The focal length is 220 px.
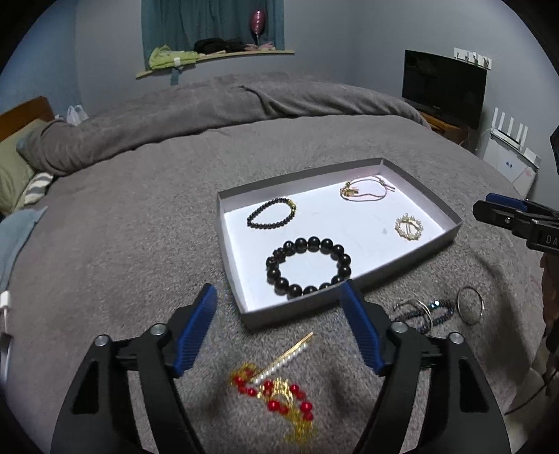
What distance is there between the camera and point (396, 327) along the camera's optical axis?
0.068 m

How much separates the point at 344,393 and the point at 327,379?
1.9cm

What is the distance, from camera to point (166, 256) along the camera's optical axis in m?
0.246

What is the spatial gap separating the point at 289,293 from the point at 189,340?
13.5 centimetres

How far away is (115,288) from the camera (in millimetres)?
207

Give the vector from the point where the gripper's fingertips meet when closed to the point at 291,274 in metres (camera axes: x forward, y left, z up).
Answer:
(0.090, -0.013, -0.011)

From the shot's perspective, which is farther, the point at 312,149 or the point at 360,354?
the point at 312,149

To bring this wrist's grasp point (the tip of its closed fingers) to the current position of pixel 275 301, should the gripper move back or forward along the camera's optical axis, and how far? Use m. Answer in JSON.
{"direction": "forward", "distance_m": 0.066}

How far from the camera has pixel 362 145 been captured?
0.475 meters

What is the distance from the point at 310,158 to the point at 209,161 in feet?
0.725

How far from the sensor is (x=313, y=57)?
1781 mm

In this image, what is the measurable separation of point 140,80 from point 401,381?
2405 mm

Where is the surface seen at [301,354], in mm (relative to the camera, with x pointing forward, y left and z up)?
(158, -18, -103)

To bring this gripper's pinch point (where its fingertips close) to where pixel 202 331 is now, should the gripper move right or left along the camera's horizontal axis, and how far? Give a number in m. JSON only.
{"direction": "left", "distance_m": 0.034}

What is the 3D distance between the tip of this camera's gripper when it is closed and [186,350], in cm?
7.4

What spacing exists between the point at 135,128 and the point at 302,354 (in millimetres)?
793

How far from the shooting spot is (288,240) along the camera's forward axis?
259 millimetres

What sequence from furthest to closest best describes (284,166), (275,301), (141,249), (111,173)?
1. (111,173)
2. (284,166)
3. (141,249)
4. (275,301)

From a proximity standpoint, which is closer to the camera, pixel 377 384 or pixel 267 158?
pixel 377 384

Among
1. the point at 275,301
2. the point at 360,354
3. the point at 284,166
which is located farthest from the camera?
the point at 284,166

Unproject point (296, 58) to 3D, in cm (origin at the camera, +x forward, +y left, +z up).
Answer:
(174.9, -17.7, 184.6)

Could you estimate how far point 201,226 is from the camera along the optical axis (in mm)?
288

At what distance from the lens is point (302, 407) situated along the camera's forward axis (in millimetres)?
119

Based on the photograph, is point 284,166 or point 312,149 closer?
point 284,166

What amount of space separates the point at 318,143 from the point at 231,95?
1.299ft

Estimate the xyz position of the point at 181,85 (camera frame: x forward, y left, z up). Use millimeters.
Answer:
(930, 564, 837)

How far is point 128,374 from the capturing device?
0.130m
